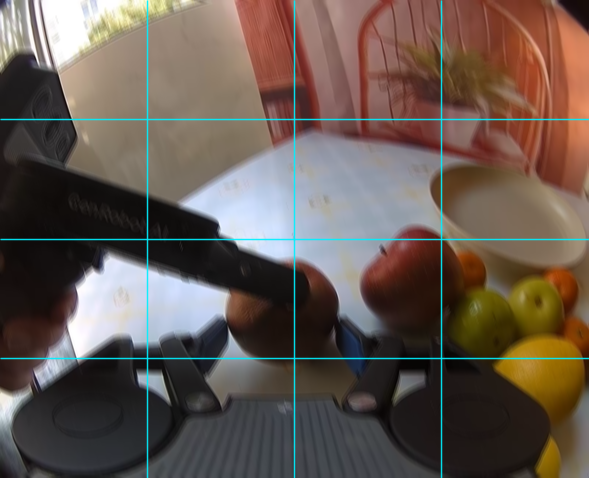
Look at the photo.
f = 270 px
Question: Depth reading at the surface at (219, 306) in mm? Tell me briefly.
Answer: The depth is 227 millimeters.

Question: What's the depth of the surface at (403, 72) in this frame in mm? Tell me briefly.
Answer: Somewhere near 418 millimeters.

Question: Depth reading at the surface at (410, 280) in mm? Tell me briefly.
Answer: It's about 138 millimeters away.

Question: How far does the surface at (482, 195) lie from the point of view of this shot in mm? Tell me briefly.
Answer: Looks like 260 millimeters.

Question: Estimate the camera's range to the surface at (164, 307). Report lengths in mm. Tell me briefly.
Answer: Estimated at 239 millimeters.

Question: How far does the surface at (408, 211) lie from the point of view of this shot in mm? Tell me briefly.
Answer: I'd estimate 272 millimeters.

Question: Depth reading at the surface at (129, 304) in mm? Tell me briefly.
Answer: 253 millimeters or so.

